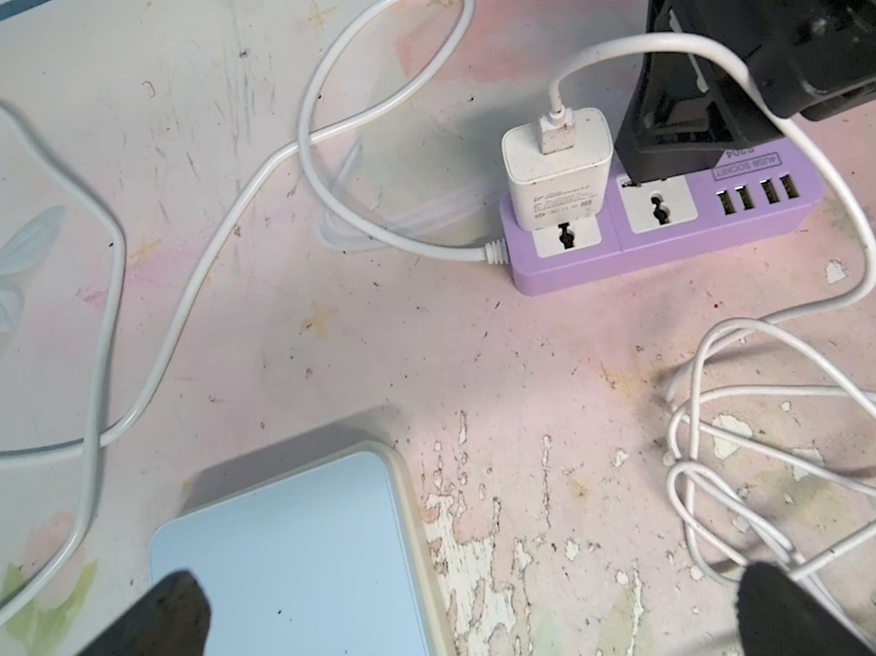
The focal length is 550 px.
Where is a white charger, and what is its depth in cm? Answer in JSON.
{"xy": [552, 188], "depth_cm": 23.3}
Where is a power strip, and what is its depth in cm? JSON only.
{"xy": [661, 248], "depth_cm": 27.5}
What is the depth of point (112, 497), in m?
0.310
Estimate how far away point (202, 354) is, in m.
0.328
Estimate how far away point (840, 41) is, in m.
0.139
